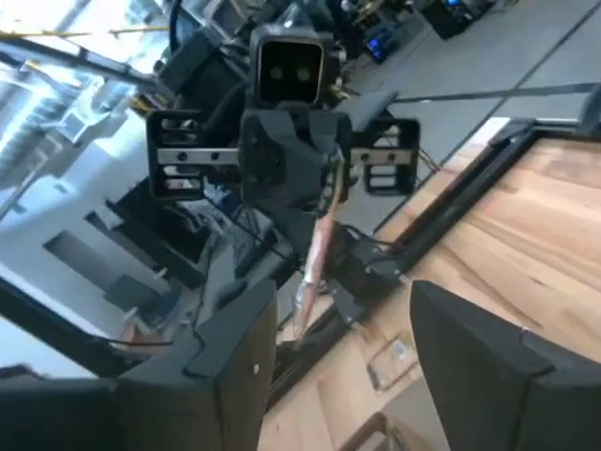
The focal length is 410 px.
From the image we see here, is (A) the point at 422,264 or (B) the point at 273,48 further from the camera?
(A) the point at 422,264

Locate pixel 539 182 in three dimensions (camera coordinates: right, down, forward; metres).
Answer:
(0.337, -0.061, 0.562)

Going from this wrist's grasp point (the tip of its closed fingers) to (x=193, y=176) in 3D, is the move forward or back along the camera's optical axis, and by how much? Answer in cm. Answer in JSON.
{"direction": "forward", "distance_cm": 16.0}

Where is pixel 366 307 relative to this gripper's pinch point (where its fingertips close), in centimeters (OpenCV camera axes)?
(9.5, 11.5, 55.0)

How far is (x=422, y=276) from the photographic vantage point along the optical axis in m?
0.623

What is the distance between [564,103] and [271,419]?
2.353 m

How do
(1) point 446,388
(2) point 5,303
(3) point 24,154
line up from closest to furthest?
(1) point 446,388
(2) point 5,303
(3) point 24,154

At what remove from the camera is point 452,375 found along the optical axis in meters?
0.082

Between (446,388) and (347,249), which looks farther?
(347,249)

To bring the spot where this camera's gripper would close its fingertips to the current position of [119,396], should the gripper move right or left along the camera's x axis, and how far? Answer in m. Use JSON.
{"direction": "left", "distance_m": 0.028}

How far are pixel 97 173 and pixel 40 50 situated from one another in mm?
1885

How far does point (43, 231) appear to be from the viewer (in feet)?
16.071

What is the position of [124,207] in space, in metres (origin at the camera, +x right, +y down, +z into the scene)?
(-2.070, -0.213, 4.808)

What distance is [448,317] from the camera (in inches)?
3.22

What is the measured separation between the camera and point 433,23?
15.821ft

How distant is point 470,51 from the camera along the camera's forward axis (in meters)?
4.000

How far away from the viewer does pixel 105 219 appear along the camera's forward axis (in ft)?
16.600

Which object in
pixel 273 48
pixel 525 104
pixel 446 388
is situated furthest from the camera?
pixel 525 104

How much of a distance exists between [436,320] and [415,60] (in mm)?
5995

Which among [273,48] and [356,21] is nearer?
[273,48]

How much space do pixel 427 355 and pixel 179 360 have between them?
5.8cm

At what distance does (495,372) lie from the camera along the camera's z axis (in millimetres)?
67

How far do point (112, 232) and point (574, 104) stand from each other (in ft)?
16.052

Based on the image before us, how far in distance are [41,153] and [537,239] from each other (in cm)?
548.9

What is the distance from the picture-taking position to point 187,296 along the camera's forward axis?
520.0 centimetres

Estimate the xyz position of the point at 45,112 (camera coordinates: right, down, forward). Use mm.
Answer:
(-2800, -1246, 4487)

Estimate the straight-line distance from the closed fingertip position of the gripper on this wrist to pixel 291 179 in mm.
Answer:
135
